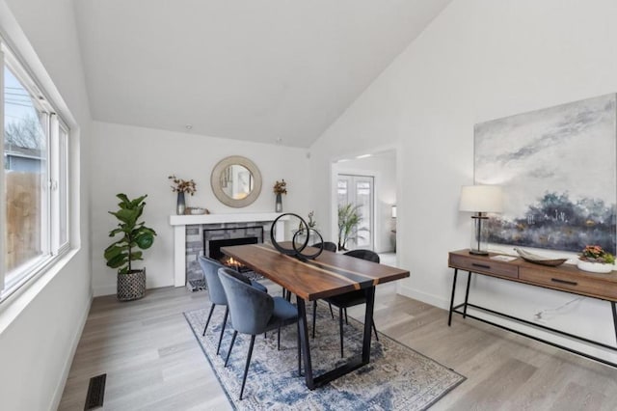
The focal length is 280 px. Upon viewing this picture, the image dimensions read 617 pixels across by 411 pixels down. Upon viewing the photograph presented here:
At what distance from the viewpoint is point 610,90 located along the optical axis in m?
2.20

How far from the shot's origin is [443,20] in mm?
3338

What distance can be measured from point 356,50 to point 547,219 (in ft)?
9.29

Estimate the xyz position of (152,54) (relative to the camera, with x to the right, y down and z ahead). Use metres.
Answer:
(-1.68, -1.63, 3.03)

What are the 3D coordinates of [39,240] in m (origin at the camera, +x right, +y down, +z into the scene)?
(-1.82, 0.24, 1.89)

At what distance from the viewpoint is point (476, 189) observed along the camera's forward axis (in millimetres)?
2711

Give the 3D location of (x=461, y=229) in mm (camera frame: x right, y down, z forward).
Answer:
(1741, 269, 3191)

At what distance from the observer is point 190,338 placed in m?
2.63

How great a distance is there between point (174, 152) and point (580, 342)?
5172mm

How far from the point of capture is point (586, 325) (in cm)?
233

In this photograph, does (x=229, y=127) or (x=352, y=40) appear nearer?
(x=352, y=40)

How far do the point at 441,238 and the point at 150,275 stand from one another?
4027mm

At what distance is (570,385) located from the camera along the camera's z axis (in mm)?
1987

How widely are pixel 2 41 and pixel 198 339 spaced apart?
95.1 inches

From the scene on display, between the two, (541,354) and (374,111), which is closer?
(541,354)

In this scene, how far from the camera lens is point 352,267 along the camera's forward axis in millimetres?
2266

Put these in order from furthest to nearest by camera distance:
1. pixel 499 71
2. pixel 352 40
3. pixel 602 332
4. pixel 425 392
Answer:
pixel 352 40, pixel 499 71, pixel 602 332, pixel 425 392

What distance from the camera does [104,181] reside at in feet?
12.6

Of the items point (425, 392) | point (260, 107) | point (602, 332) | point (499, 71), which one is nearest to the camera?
point (425, 392)

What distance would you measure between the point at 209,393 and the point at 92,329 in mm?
1736

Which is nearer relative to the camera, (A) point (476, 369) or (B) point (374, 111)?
(A) point (476, 369)

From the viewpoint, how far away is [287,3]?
9.35 feet

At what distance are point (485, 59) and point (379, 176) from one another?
3941 millimetres
